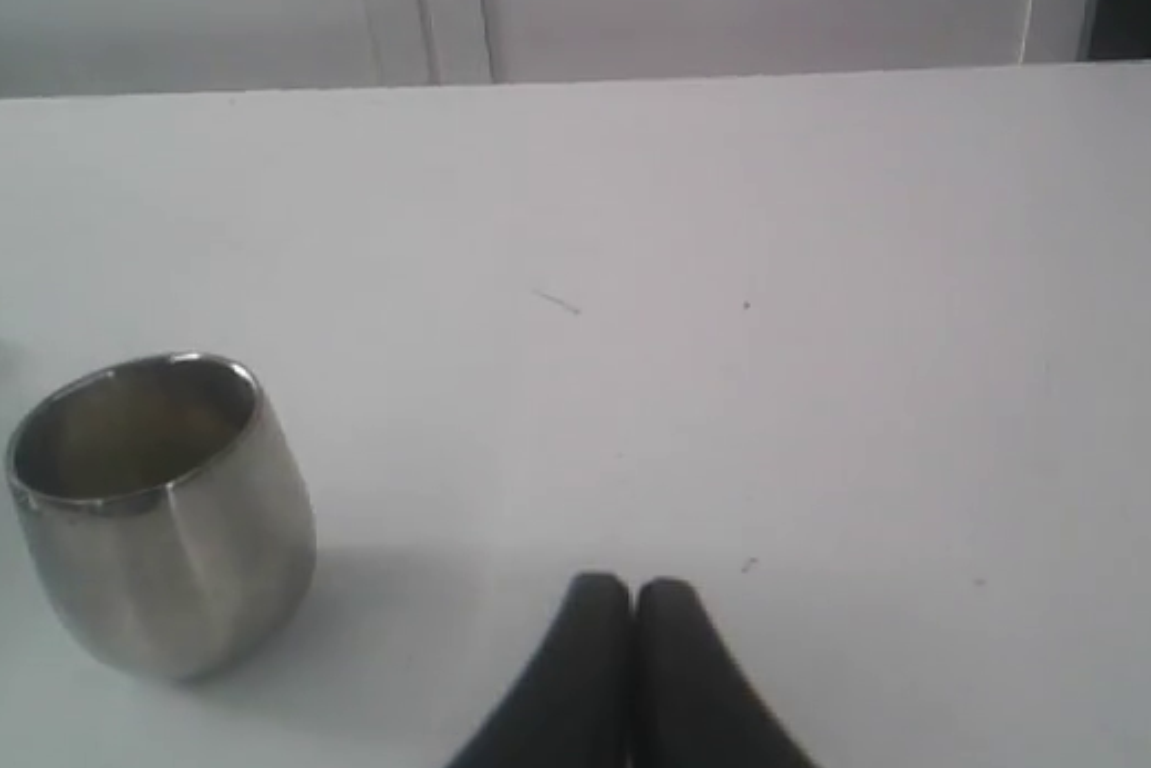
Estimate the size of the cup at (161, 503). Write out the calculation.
True size ~ 9.6 cm
Edges: (107, 368), (226, 666)
Apparent size = sqrt((226 - 107)**2 + (666 - 368)**2) = 321 px
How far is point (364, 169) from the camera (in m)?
0.63
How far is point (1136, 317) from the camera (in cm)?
46.1
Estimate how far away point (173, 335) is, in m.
0.50
